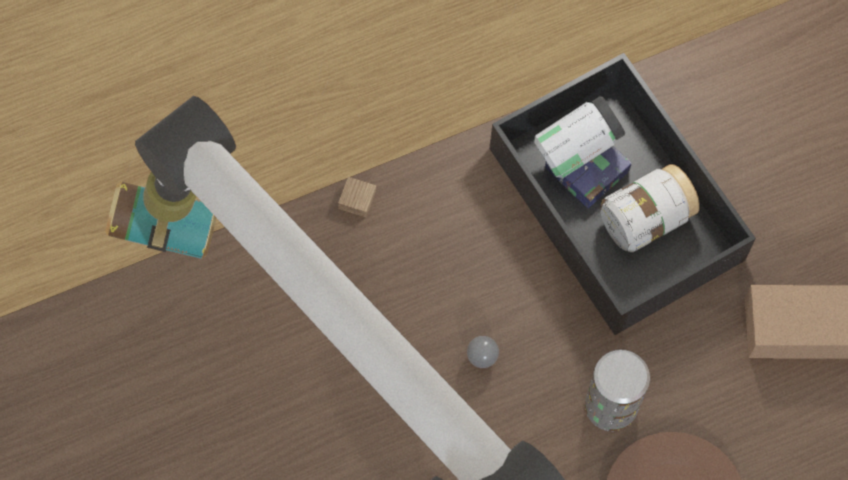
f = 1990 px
### If you measured straight from the can @ [141, 221] to the jar @ [649, 208] with a ruler, what would you get in feet?
2.1 ft

### Give me the range from the camera to the can @ [141, 221]. Answer in feet.
7.6 ft

### Camera distance of the spot at [609, 305] in feet?
8.0 ft

### what depth is the ball @ [482, 352] at
Answer in feet.
8.0 ft

### I'd like the distance from the camera to the jar @ [649, 208]. Answer in feet.
8.1 ft

### Quick one: depth of the spot at [766, 87] in feet?
8.6 ft

